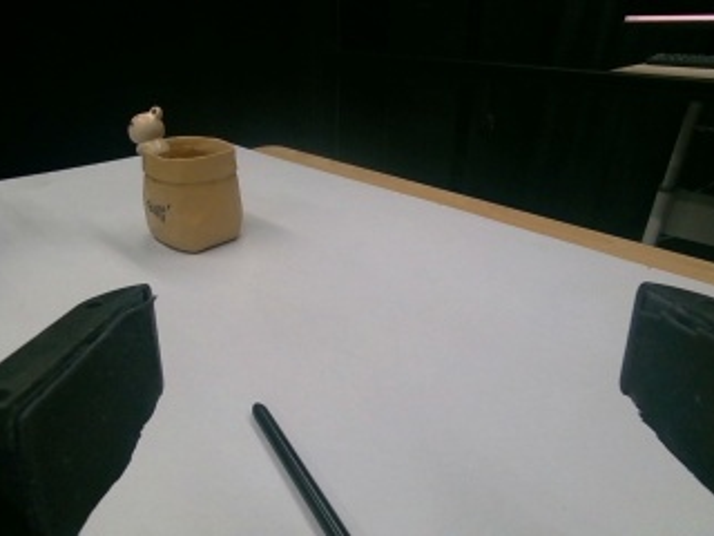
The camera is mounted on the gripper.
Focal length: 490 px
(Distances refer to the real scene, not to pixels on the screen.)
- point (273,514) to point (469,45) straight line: 60.2 in
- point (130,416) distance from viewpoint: 2.8 in
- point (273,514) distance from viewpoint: 7.3 in
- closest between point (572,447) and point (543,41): point (572,447)
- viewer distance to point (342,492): 7.8 in
